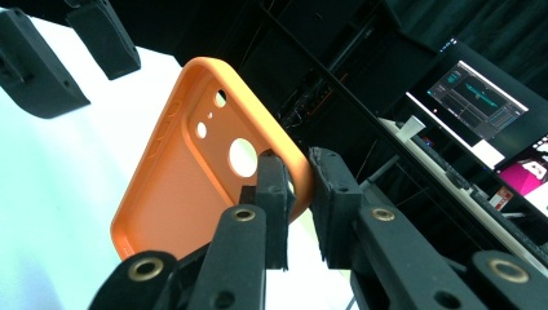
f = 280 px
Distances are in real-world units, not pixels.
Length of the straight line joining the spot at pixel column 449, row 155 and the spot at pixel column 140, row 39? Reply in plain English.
~1.90 m
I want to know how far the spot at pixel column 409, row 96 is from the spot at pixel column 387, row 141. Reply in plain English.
That's roughly 0.60 m.
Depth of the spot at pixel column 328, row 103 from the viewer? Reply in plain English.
I'd estimate 2.03 m.
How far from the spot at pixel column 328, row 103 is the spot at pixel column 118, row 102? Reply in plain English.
~1.77 m
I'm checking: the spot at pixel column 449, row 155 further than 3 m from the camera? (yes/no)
No.
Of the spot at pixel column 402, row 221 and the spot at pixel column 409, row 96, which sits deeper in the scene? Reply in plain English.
The spot at pixel column 409, row 96 sits farther back.
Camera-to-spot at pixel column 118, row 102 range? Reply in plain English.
I'd estimate 0.40 m.
